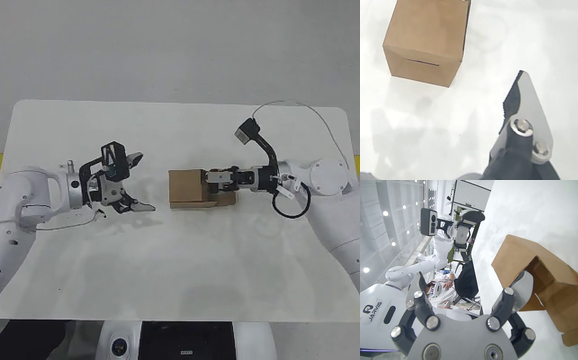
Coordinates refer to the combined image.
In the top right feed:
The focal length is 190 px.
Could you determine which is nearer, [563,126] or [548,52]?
[563,126]

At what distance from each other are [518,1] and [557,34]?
3.26 inches

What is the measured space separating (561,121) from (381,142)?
0.757ft

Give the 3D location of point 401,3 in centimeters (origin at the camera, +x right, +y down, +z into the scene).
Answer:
(-7.1, -9.4, 19.2)

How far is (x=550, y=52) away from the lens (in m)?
0.326

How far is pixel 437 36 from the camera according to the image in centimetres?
19.2

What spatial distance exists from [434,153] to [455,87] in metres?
0.086

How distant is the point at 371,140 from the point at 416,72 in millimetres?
96

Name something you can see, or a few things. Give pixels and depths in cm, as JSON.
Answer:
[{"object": "carton", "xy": [427, 28], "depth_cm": 19.1}]

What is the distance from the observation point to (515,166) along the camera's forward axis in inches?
3.08

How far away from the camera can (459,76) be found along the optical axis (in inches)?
10.71

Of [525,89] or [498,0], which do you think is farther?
[498,0]

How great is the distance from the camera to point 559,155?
0.273 metres

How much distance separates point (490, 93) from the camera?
0.276 meters

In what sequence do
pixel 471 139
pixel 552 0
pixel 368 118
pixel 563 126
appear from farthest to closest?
pixel 552 0
pixel 563 126
pixel 471 139
pixel 368 118

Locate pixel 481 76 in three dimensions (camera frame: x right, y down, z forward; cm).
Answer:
(1.7, -1.9, 28.1)

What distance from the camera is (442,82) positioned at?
24.8 centimetres

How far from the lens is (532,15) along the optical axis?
1.126ft
